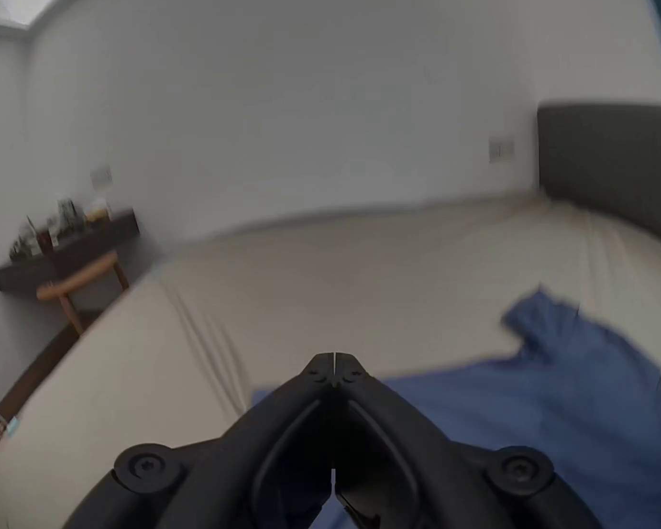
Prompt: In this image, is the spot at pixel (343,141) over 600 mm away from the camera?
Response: yep

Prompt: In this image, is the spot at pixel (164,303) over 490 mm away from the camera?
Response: yep

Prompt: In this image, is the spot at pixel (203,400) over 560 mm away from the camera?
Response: nope

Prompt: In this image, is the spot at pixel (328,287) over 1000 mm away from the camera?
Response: nope

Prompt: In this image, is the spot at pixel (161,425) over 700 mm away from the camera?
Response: nope

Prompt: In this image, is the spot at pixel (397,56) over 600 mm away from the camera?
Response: yep

